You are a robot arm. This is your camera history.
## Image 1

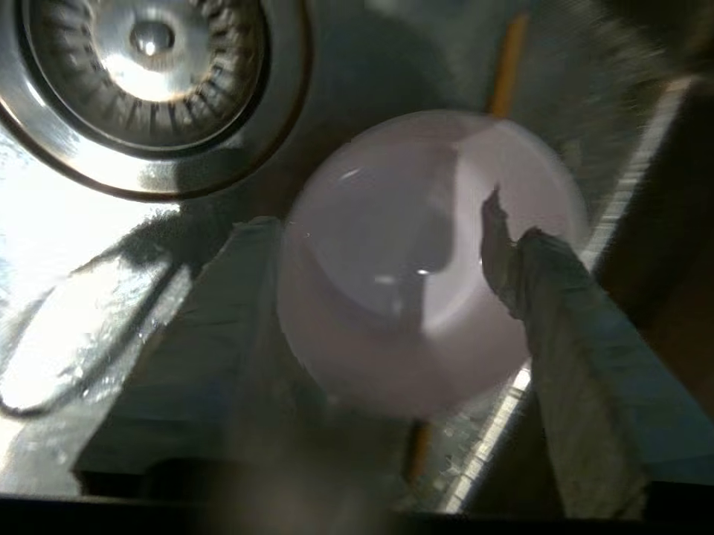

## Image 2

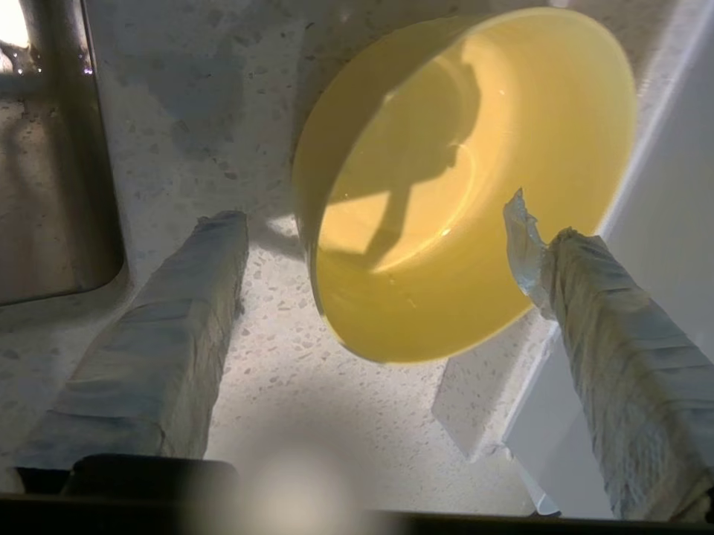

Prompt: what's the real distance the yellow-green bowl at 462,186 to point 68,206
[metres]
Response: 0.146 m

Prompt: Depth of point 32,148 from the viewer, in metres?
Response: 0.136 m

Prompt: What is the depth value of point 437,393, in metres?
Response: 0.295 m

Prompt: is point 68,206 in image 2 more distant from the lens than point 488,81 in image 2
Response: No

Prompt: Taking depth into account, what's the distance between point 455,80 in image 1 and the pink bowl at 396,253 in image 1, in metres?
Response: 0.085 m

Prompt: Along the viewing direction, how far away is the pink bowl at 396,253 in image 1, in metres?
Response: 0.234 m

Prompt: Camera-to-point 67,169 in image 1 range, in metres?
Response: 0.182 m

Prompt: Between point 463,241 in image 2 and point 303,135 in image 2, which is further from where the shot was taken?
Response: Point 463,241 in image 2

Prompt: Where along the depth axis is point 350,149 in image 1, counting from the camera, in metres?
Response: 0.212 m

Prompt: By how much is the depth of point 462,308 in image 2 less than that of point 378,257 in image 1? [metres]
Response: 0.031 m

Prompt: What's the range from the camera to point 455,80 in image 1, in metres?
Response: 0.222 m

